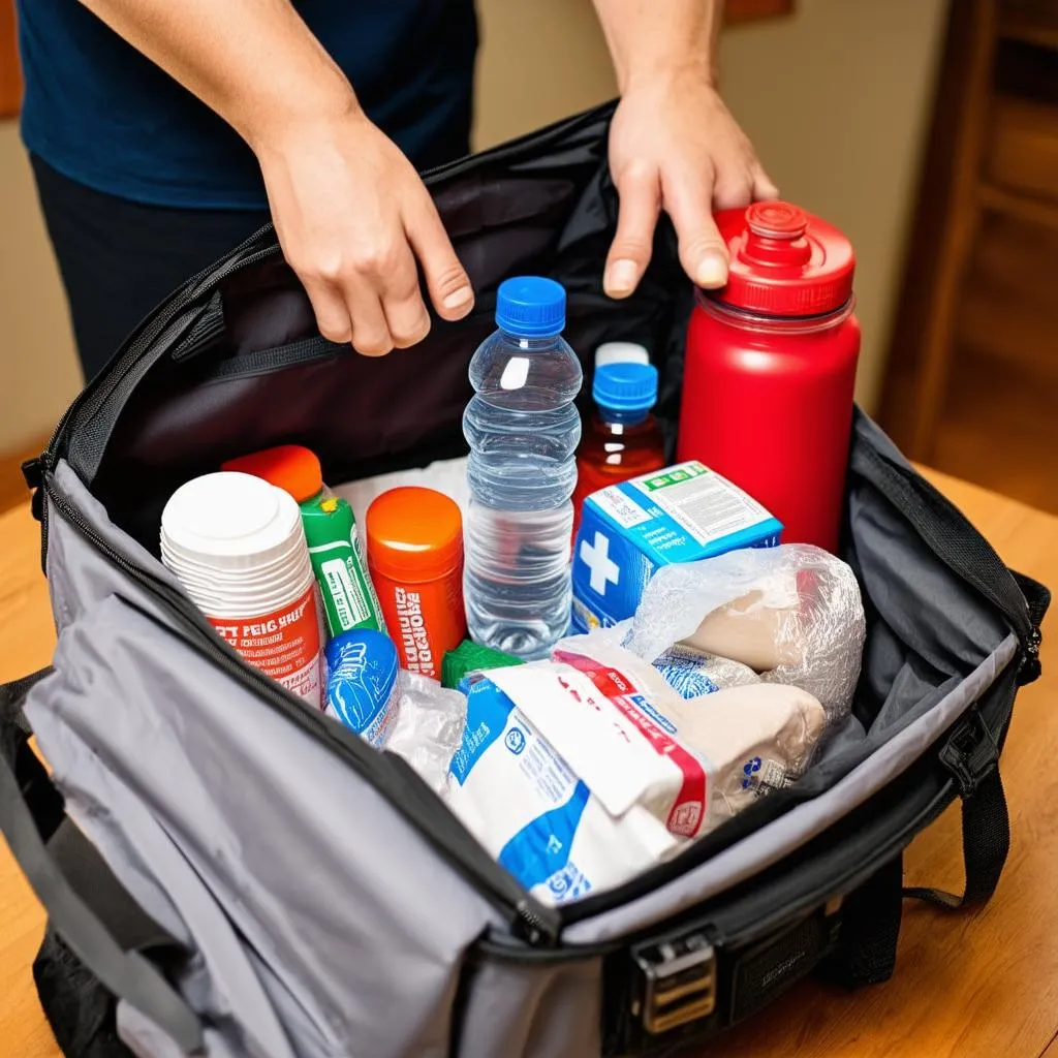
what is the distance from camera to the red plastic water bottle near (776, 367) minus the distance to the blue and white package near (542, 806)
Approximately 16.1 centimeters.

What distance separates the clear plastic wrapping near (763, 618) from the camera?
Around 93.6 centimeters.

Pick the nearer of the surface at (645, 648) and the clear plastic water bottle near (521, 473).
The surface at (645, 648) is closer.

